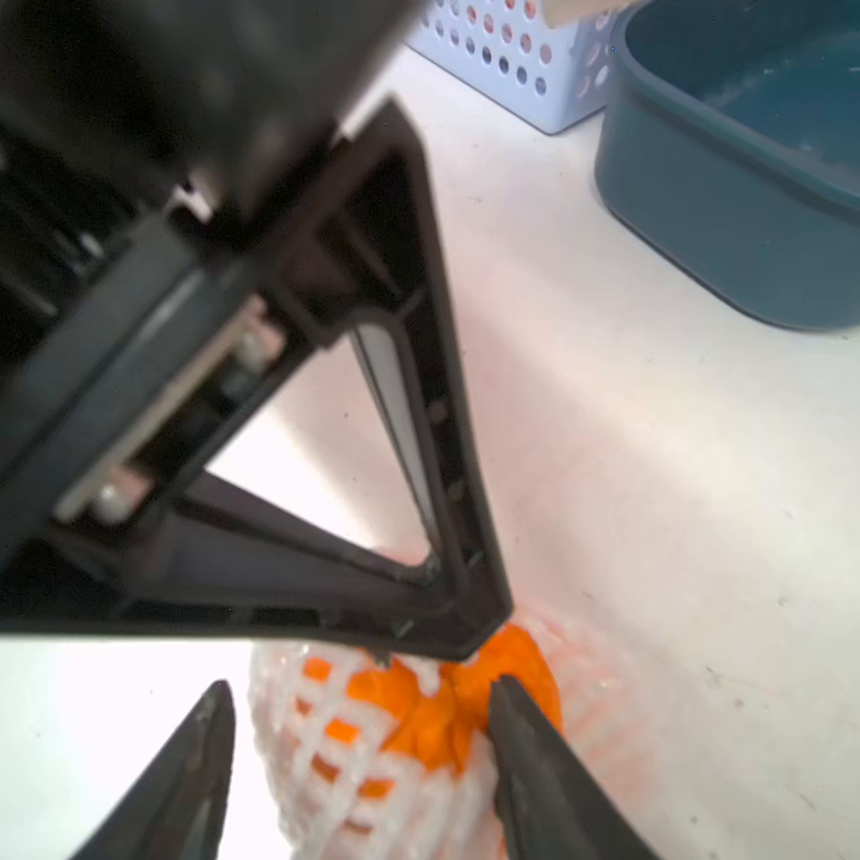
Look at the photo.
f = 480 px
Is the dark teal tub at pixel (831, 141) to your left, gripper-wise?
No.

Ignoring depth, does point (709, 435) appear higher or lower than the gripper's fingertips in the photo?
In the photo, point (709, 435) appears higher than the gripper's fingertips.

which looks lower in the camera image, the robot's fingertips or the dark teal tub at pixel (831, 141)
In the camera image, the robot's fingertips appear lower than the dark teal tub at pixel (831, 141).

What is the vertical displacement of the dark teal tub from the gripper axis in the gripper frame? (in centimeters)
In the tool frame, the up-or-down offset from the tool line to the dark teal tub is 10.1 cm up.

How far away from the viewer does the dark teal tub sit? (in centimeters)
Measured from the camera, the dark teal tub is 25.6 cm away.

